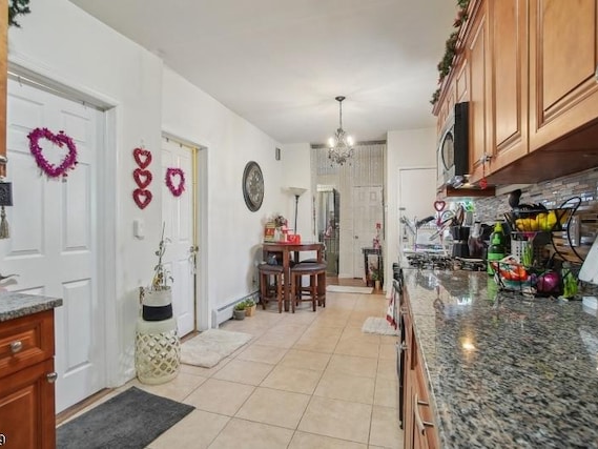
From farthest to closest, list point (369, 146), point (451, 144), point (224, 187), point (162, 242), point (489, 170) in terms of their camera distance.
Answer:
1. point (369, 146)
2. point (224, 187)
3. point (162, 242)
4. point (451, 144)
5. point (489, 170)

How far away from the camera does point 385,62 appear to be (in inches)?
114

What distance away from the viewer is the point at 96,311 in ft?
7.43

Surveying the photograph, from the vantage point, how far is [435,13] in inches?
88.5

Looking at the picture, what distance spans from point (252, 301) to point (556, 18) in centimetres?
407

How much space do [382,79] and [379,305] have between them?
9.79 ft

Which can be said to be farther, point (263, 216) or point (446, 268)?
point (263, 216)

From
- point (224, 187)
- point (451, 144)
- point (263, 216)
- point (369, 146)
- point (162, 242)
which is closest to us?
point (451, 144)

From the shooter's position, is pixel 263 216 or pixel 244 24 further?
pixel 263 216

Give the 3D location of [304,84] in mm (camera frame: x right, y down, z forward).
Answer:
(47, -1393, 3322)

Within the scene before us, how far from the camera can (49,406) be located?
129 cm

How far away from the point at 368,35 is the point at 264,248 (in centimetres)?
301

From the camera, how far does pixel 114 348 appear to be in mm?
2302

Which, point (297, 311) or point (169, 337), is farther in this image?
point (297, 311)

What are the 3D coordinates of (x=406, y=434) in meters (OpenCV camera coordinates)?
(0.45, 0.88, 1.41)

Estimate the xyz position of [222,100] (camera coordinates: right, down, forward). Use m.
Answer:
(-0.88, -1.41, 3.74)

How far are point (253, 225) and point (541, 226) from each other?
371 centimetres

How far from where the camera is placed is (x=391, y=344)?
3267mm

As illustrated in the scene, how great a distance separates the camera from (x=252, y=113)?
421 cm

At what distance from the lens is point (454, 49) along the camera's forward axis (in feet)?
6.77

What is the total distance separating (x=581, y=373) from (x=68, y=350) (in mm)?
2521

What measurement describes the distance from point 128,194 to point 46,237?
604 millimetres

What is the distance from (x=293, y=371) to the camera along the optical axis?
2659mm
